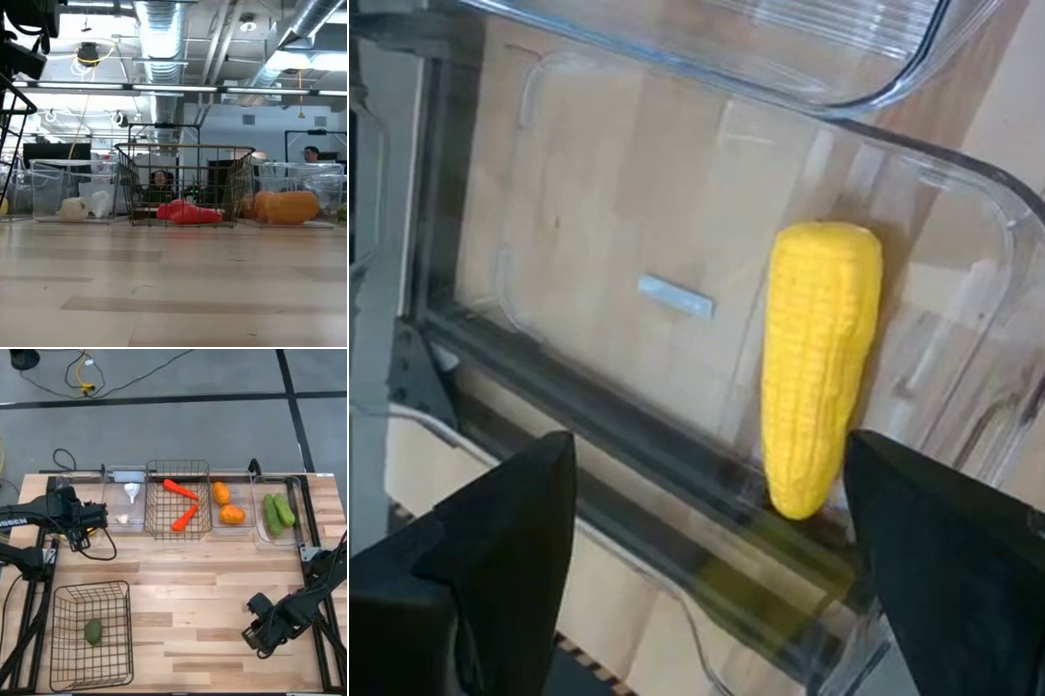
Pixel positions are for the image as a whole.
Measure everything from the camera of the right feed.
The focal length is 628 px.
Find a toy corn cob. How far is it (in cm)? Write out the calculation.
Pixel: (819, 362)
Opposite edges: (805, 518), (829, 222)
Size in the image = √((829 - 805)² + (518 - 222)²) = 297 px
Actual size ≈ 12.1 cm
Depth = focal length · actual size / size in the image = 628 · 12.1 / 297 = 25.6 cm
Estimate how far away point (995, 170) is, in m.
0.213
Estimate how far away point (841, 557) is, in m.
0.267
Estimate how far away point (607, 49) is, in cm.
27.6
